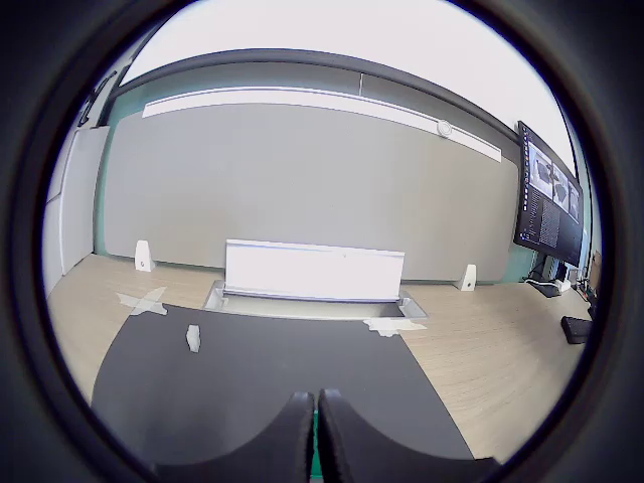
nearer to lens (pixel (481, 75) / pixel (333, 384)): pixel (333, 384)
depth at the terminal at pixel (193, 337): 27cm
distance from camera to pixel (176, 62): 34cm
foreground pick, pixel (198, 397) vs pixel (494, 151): pixel (198, 397)
